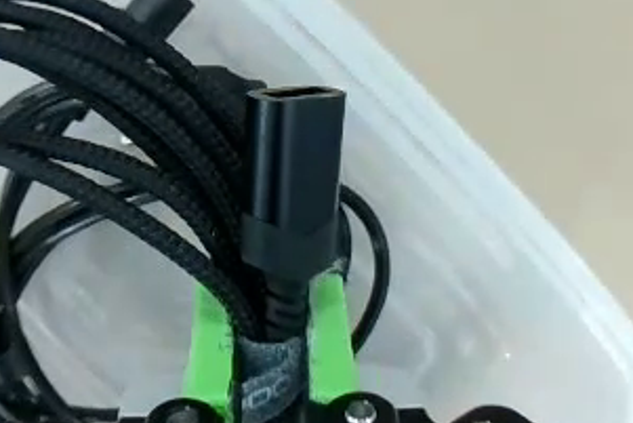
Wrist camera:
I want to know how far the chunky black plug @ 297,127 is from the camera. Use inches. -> It's about 5.1 in away.
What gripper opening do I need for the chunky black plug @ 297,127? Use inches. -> Just about 0.6 in.
